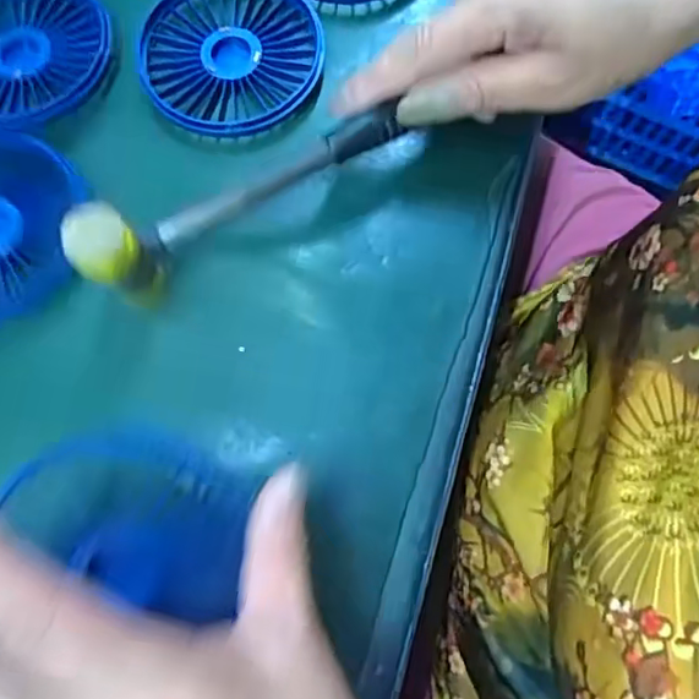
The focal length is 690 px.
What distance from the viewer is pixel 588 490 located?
0.801ft

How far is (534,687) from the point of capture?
1.034ft

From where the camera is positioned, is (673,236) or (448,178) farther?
(448,178)

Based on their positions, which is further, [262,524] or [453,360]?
[453,360]

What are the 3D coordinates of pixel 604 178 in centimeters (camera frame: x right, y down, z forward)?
(19.0, -12.8, 51.5)

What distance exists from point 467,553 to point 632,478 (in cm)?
13.3

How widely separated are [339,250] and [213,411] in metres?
0.091

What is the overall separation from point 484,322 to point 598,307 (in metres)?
0.048

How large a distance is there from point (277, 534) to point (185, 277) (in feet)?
0.438

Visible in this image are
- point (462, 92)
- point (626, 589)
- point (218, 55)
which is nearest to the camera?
point (626, 589)

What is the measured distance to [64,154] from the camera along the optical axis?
30.7 centimetres

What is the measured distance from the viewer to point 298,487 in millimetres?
233

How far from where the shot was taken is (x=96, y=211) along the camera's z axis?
250mm

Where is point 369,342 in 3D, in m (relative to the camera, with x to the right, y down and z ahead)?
(0.009, -0.003, 0.305)

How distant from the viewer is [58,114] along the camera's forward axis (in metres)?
0.311

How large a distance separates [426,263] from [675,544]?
0.503 ft

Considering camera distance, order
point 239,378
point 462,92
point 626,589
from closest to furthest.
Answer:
point 626,589, point 462,92, point 239,378

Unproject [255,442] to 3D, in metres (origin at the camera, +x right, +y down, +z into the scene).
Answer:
(-0.039, 0.038, 0.291)

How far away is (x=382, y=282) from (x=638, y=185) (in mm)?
303

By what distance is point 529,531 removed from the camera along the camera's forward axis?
0.311 metres

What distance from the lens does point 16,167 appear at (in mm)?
304

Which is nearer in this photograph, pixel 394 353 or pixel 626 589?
pixel 626 589

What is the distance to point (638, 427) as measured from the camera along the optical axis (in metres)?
0.231
